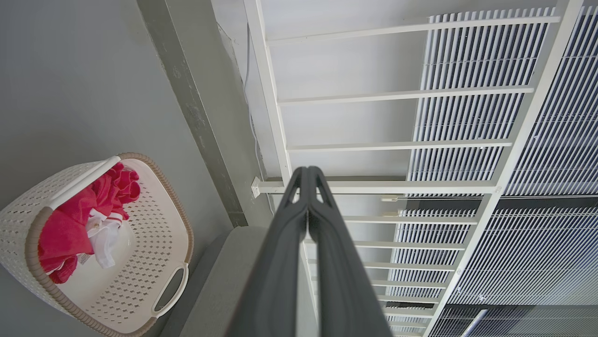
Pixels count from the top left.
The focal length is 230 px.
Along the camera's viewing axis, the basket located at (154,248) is 0.503 meters out.
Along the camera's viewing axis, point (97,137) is 0.442 meters out.
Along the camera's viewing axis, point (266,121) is 1.085 meters out.
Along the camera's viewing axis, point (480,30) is 0.650 meters out.
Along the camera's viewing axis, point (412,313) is 1.293 meters out.
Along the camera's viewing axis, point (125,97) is 0.507 meters out.
